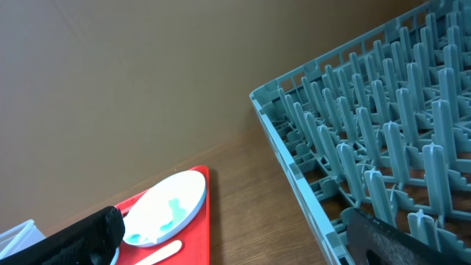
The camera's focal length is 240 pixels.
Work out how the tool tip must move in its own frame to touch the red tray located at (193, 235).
6.4 cm left; 23.7 cm down; 20.4 cm forward.

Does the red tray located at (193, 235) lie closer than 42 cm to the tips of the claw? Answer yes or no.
Yes.

